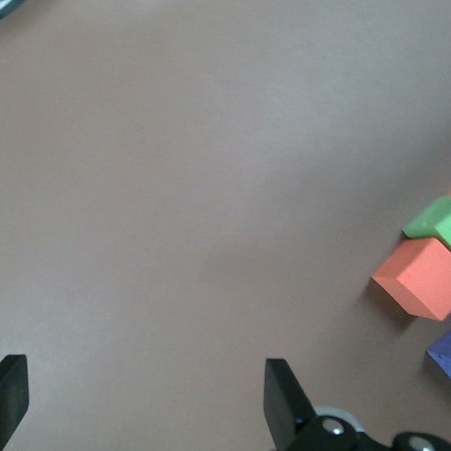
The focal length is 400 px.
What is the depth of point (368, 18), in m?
0.495
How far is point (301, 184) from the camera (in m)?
0.481
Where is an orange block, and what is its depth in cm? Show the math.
Position in the image: (422, 274)
Edges: (400, 305), (450, 252)
Apparent size = √((450 − 400)² + (305 − 252)²) = 73 px
Real size ≈ 7.8 cm
Depth = focal length × real size ÷ apparent size = 400 × 7.8 ÷ 73 = 42.7 cm
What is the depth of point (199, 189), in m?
0.483
